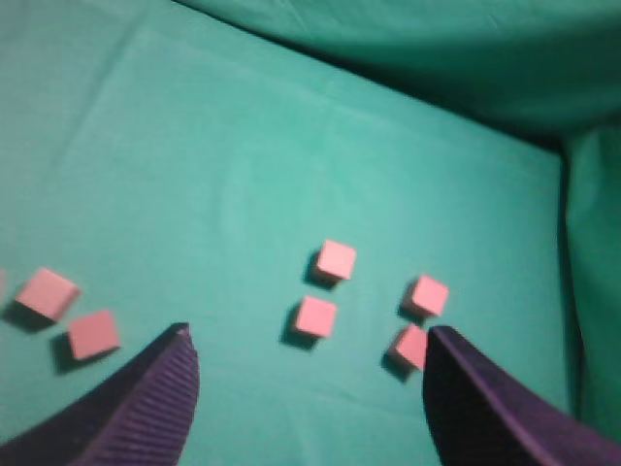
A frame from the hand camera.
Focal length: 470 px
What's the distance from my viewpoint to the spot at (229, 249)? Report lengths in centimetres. 45.0 centimetres, roughly.
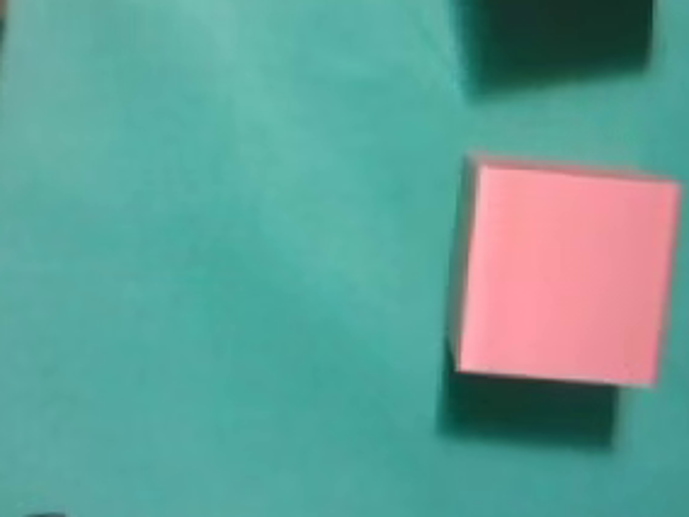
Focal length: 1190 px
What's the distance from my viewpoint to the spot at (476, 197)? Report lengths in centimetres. 17.5 centimetres, roughly.
